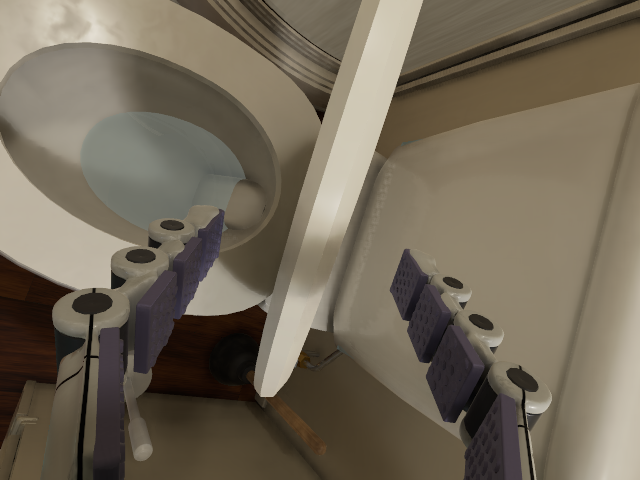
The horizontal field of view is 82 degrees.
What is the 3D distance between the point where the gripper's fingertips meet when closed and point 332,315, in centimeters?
47.2

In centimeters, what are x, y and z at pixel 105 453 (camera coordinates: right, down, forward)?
(-3.2, 3.2, 5.6)

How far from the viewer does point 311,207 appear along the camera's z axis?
0.108m

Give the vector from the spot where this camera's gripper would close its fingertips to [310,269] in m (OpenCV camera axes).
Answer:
(0.000, -0.002, -0.031)

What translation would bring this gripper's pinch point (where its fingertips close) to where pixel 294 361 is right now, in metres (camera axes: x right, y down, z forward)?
(-0.008, 0.044, 0.019)

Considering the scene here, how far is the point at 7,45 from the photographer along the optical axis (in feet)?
1.138

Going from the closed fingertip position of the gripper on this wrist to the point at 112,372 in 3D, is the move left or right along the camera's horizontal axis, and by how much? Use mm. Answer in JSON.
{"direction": "left", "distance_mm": 35}

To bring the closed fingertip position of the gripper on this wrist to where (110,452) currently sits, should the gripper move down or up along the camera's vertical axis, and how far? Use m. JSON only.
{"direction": "down", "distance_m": 0.021}

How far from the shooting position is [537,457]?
0.303m

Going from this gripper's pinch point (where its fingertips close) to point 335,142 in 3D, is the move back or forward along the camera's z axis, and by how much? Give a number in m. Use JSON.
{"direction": "back", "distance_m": 0.046}

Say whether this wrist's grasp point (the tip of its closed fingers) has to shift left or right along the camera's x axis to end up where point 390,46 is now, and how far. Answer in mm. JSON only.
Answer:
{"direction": "right", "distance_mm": 23}

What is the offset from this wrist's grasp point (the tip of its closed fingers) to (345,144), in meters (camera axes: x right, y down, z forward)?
(0.011, -0.038, -0.045)

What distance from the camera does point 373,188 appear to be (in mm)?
621

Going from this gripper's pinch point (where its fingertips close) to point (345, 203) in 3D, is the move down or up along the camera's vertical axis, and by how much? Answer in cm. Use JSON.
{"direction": "up", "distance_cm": 2.2}

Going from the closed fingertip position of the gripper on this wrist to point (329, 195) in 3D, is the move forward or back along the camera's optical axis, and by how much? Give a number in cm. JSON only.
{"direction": "back", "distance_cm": 4.2}

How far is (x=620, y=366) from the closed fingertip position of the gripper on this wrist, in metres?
0.273

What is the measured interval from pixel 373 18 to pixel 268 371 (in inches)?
5.32

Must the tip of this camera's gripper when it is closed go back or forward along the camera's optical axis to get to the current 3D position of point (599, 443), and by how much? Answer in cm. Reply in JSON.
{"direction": "forward", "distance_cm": 12.1}
